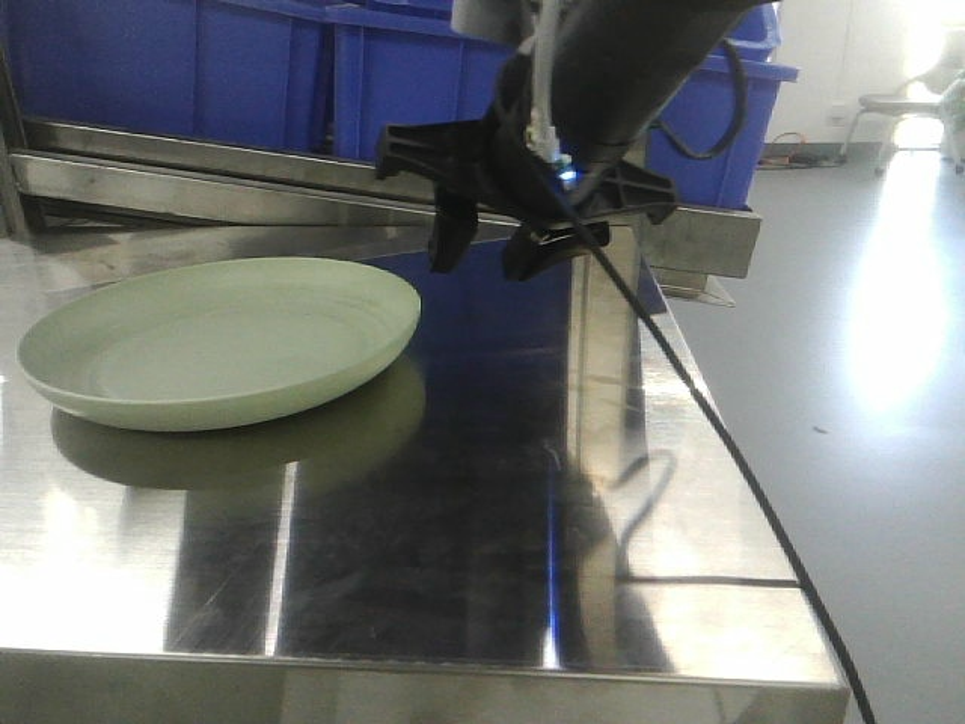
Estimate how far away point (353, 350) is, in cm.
45.5
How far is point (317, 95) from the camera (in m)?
0.862
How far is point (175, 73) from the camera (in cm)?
82.7
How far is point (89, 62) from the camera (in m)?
0.823
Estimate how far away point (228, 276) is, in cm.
53.5
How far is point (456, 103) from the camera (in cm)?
77.7
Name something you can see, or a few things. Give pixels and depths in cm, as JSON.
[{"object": "stainless steel shelf rail", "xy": [122, 171], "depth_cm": 76.6}]
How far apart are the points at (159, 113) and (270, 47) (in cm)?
15.0
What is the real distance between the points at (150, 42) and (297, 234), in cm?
28.8
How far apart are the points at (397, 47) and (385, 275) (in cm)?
36.8
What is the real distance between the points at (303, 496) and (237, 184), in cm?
50.9
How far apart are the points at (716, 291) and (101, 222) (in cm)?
69.9
